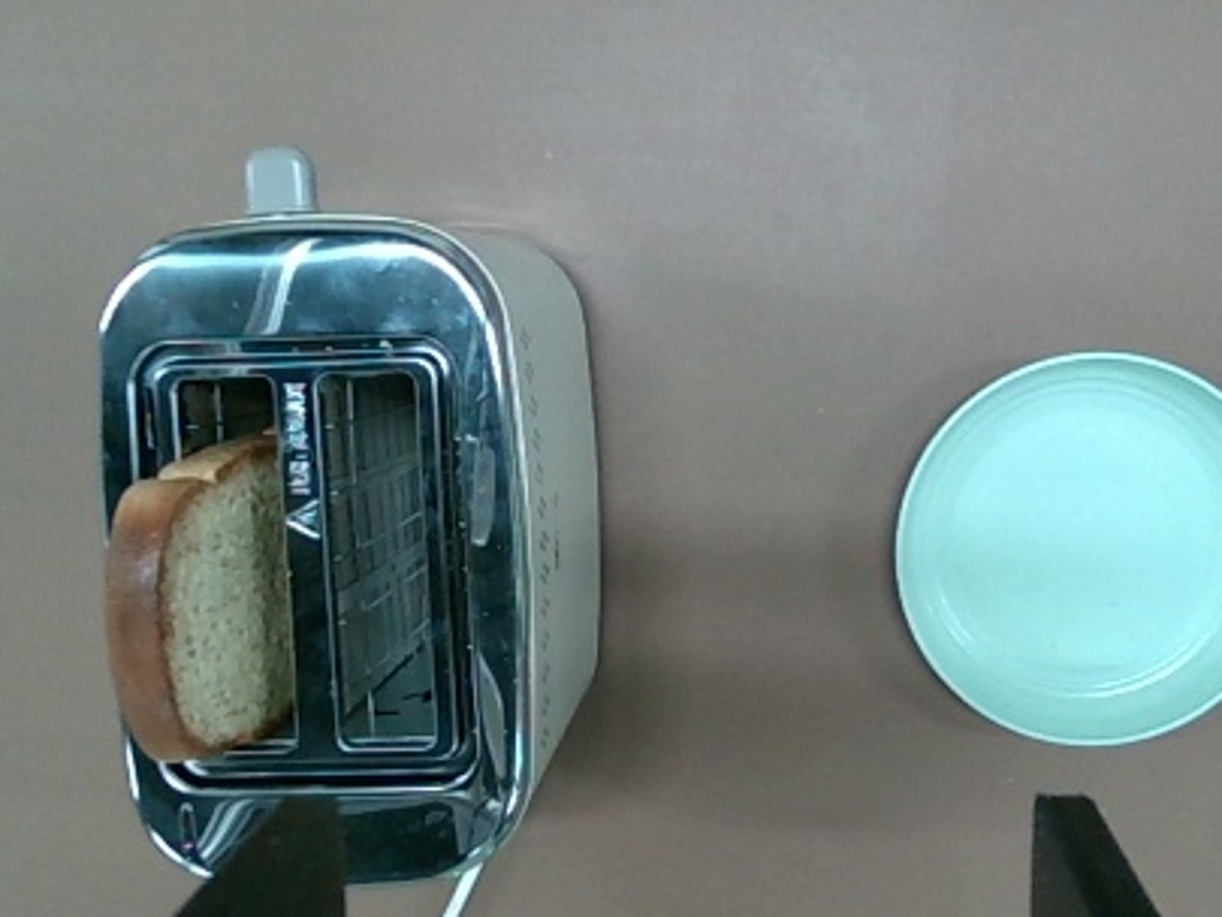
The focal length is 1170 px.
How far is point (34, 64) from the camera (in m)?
0.585
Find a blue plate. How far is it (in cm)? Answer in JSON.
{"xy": [1096, 523], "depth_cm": 59.0}
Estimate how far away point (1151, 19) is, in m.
0.573
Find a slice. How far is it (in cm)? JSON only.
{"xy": [197, 559], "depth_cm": 39.1}
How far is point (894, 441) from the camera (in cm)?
59.4
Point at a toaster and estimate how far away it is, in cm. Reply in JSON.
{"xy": [411, 357], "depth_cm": 41.2}
